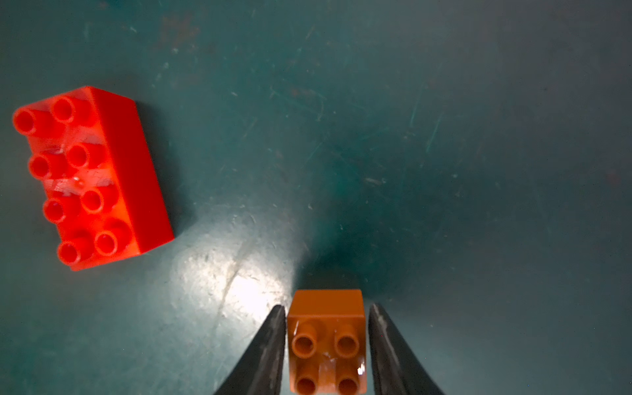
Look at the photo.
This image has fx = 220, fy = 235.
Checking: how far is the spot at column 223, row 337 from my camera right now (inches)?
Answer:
4.5 in.
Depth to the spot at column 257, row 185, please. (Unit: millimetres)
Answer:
107 mm.
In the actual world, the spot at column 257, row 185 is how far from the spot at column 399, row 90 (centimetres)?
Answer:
7.8 cm.
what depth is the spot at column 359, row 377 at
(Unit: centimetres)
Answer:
7.9 cm.
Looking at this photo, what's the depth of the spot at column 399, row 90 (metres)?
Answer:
0.100 m.
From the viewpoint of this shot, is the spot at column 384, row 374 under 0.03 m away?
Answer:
No.
